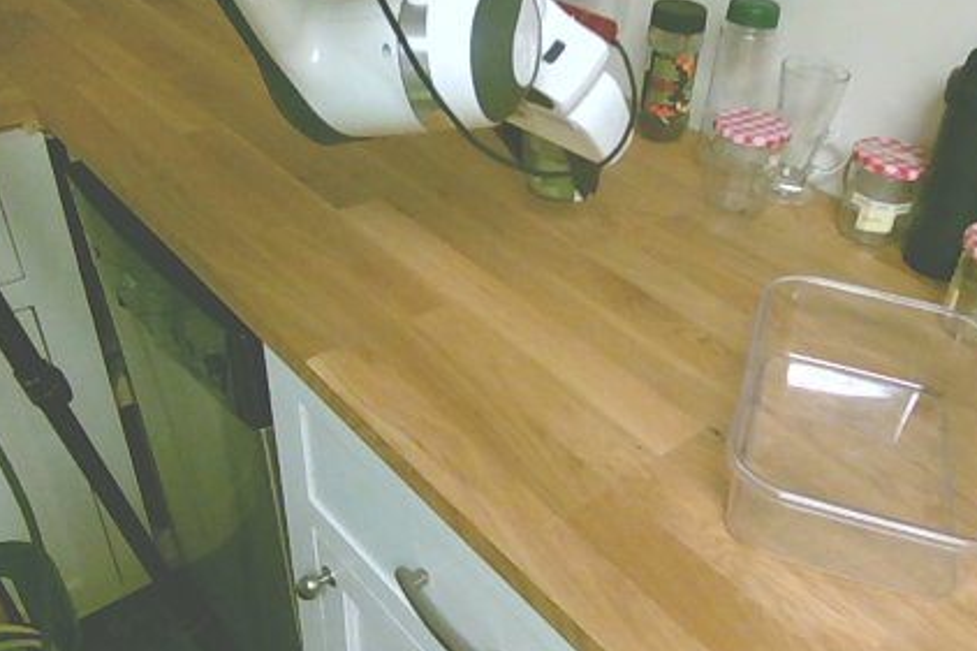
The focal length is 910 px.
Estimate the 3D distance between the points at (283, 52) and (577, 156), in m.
0.288
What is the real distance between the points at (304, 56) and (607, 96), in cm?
23.8
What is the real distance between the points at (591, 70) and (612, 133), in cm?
6.0
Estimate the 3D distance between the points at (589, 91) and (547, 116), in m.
0.061
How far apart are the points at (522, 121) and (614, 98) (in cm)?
10.3
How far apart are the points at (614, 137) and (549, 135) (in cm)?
6.6
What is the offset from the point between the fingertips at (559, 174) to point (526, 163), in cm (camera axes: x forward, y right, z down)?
0.4, -3.2, -1.2
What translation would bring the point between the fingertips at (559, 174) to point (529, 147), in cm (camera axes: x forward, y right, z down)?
-0.6, -2.9, -2.6
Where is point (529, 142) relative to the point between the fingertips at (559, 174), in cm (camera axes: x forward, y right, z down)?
-1.0, -2.9, -3.0
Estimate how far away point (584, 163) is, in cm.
82.4
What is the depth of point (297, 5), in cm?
58.3
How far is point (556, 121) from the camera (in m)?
0.751
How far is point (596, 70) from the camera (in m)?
0.698
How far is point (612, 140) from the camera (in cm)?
74.4
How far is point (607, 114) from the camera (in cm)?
72.5
